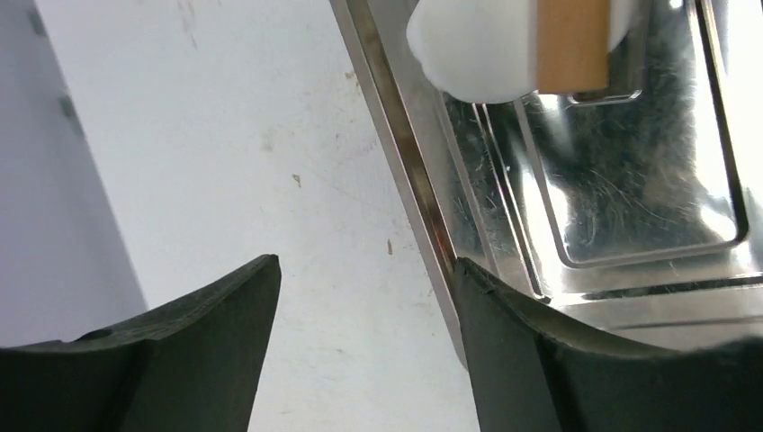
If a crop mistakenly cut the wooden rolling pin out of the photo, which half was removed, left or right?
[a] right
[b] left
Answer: [a]
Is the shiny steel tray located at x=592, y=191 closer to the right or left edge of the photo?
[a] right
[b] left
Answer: [a]
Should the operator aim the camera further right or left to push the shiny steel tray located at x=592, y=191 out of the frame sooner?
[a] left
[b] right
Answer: [a]
